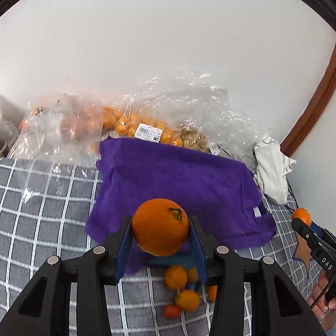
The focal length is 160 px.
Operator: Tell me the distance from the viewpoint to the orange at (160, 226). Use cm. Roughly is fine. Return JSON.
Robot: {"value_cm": 9}
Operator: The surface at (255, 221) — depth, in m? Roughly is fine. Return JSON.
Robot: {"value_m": 0.32}
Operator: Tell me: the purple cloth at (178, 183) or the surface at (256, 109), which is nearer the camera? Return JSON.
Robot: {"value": "purple cloth at (178, 183)"}
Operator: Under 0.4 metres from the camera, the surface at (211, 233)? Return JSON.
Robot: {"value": true}
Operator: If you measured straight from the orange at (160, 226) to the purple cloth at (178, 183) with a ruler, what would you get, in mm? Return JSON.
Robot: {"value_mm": 221}
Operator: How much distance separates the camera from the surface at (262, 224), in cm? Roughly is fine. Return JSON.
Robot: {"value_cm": 30}
